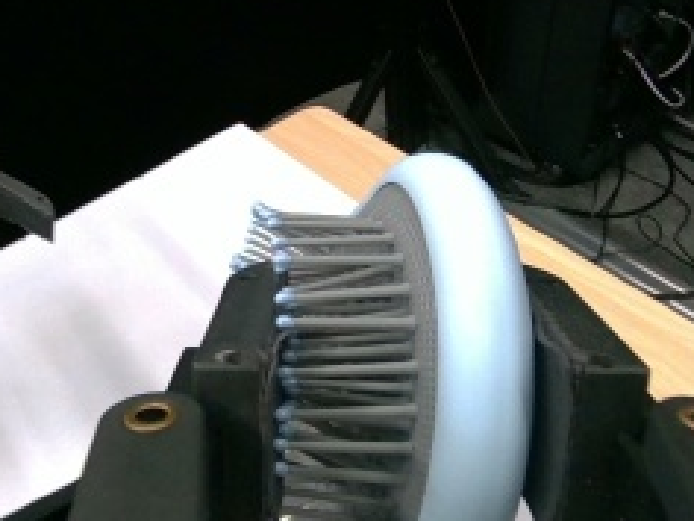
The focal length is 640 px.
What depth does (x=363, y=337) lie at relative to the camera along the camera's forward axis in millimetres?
88

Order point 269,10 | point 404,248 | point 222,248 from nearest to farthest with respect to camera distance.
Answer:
1. point 404,248
2. point 222,248
3. point 269,10

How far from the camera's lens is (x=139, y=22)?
3.781ft

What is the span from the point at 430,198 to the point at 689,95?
174.1 centimetres

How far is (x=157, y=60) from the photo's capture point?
3.968 feet

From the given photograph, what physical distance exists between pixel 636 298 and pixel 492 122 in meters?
1.153

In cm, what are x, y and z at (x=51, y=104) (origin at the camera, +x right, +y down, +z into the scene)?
(-52.2, -27.5, 110.7)

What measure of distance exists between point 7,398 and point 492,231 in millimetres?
473

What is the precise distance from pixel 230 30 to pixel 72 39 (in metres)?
0.329

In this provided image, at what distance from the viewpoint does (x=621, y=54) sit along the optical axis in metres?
1.405

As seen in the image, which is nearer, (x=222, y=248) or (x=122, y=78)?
(x=222, y=248)

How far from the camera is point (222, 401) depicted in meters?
0.072

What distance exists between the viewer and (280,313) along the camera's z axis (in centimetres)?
8.8

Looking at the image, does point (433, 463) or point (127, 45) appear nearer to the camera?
point (433, 463)

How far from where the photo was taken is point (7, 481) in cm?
41.5

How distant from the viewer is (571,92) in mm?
1409

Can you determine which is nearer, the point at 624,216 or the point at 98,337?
the point at 98,337

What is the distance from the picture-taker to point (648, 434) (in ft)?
0.226

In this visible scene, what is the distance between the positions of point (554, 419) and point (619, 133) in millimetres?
1597

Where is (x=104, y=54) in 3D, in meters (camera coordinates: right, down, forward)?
(-0.437, -0.370, 1.133)

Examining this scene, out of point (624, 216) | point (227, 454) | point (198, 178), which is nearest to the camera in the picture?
point (227, 454)

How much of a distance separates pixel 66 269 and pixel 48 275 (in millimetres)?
15

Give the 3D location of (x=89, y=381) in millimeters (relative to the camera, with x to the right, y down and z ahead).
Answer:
(-190, 89, 465)
